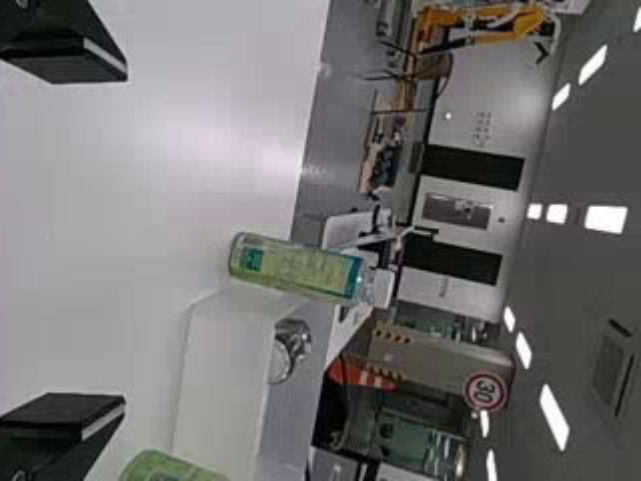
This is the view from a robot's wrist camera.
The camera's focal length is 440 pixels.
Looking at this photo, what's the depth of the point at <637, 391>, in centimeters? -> It's 327.0 centimeters away.
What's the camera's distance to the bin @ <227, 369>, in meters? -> Looks like 0.413 meters.
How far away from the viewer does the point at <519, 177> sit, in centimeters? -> Looks like 779.5 centimeters.
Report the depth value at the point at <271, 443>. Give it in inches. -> 27.3 inches from the camera.
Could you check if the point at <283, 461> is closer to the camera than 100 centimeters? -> Yep
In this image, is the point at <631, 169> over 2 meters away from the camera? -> Yep
